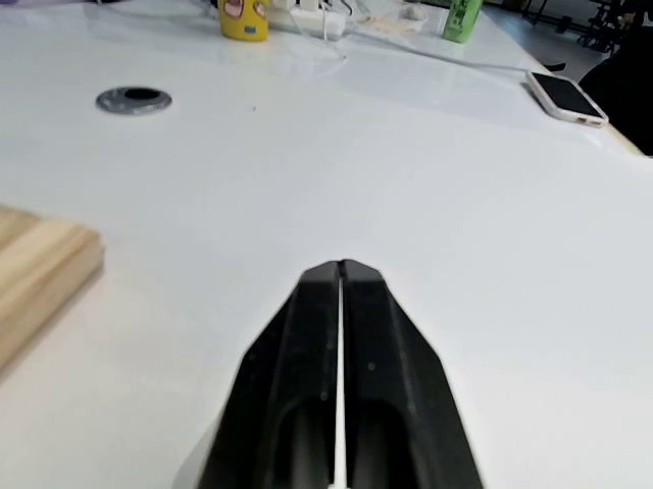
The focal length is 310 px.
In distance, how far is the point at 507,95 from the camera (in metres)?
0.459

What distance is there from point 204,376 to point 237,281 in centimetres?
4.7

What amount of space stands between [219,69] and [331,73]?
14.0 centimetres

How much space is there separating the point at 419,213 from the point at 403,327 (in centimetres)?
16.6

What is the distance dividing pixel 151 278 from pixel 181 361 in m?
0.047

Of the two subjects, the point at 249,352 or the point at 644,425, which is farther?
the point at 644,425

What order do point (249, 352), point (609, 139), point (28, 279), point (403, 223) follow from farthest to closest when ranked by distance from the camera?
point (609, 139) > point (403, 223) > point (28, 279) > point (249, 352)

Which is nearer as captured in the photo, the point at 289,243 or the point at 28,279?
the point at 28,279

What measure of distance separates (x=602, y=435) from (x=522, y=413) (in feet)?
0.116

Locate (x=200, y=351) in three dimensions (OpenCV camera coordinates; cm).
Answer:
(-5.5, 3.9, 13.0)

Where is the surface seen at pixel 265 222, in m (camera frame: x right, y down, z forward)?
(-0.040, -0.022, 0.188)

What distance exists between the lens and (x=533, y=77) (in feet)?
1.622

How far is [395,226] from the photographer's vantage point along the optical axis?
0.679 feet

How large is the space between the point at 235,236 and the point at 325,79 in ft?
0.985

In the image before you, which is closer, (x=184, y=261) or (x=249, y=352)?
(x=249, y=352)

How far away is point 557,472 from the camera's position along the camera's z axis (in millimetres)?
119

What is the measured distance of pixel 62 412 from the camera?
10.9 centimetres

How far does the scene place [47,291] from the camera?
0.120 m

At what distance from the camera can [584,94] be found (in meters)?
0.477

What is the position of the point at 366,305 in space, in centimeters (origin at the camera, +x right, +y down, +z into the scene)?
(0.9, 1.1, 7.3)

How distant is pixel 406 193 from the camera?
23.6 centimetres

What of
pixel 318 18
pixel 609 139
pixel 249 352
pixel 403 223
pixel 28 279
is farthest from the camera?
pixel 318 18

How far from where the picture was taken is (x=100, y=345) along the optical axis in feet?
0.414
